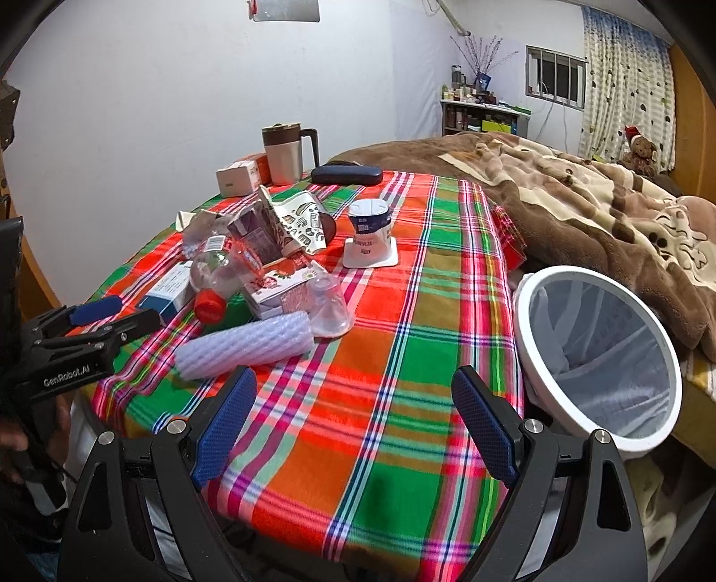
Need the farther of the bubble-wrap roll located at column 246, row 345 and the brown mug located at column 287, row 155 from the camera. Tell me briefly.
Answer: Farther: the brown mug
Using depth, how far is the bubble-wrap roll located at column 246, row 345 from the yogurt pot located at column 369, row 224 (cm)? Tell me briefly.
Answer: About 16.6 cm.
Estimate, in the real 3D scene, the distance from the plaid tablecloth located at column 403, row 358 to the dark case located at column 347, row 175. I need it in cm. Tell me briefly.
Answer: Roughly 42.4 cm.
